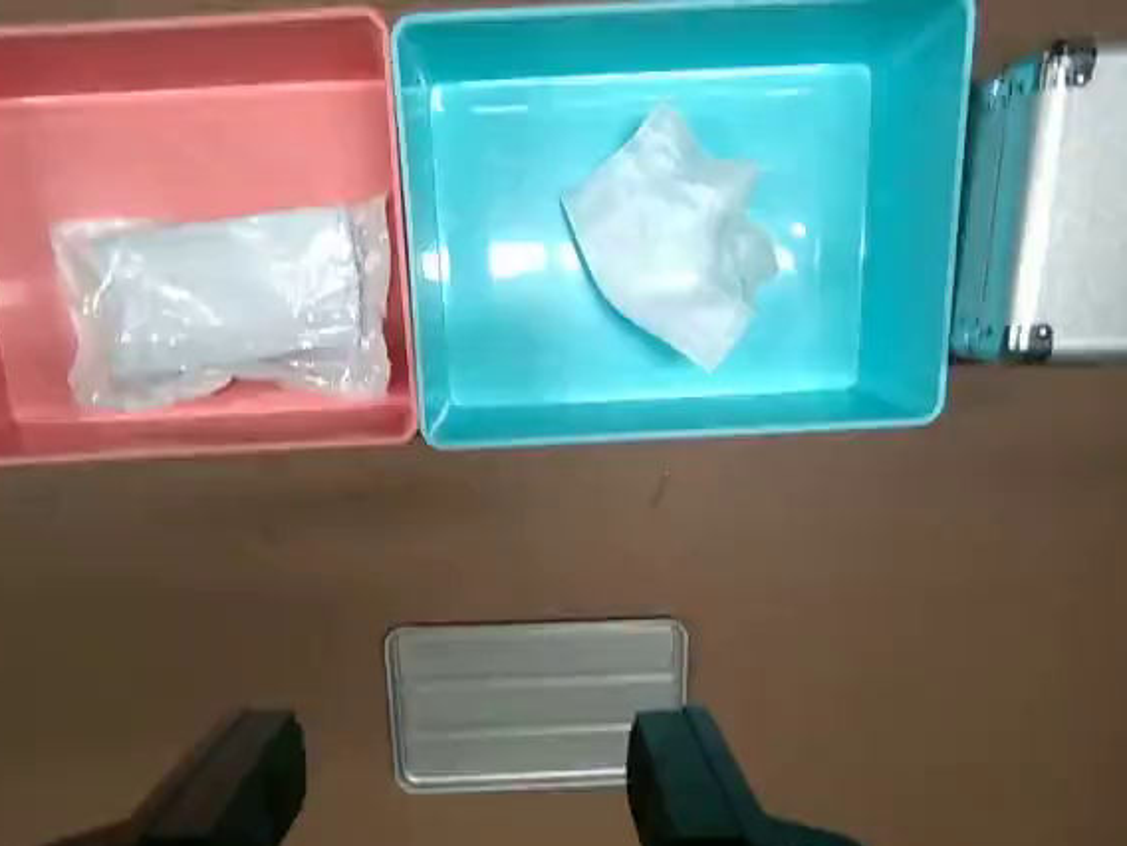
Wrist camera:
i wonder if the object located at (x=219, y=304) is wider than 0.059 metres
yes
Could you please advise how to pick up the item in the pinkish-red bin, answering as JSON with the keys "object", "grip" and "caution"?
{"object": "package in clear plastic", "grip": "close gently around the middle of the package", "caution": "avoid tearing the wrapping or bumping the bin walls"}
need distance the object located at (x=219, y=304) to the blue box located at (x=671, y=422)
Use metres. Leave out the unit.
0.321
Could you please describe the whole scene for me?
Two open bins sit side by side: a pinkish-red one holding a package in clear plastic, and a turquoise one holding a crumpled white item. Part of a silver case is visible to the right, and a ribbed grey metal plate lies on the brown surface below. The two dark gripper fingers show at the bottom of the view.
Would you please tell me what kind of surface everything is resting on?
A plain brown surface
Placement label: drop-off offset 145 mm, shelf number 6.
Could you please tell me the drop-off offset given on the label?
145 mm
